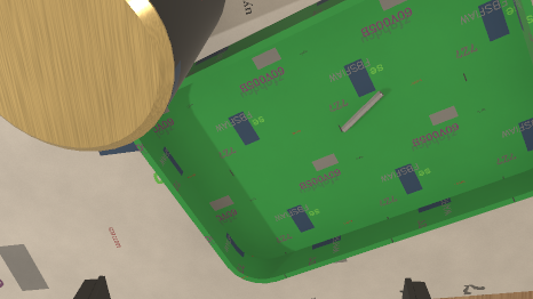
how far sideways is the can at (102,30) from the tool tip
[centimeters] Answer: left 5.2 centimeters
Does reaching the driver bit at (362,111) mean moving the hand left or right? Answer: right
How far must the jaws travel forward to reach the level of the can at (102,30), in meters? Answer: around 0.070 meters
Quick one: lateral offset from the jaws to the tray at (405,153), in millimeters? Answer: right 73 millimeters
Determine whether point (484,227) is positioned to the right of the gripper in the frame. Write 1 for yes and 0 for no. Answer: 1
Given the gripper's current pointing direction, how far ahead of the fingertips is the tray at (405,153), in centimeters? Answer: around 16.9 centimeters
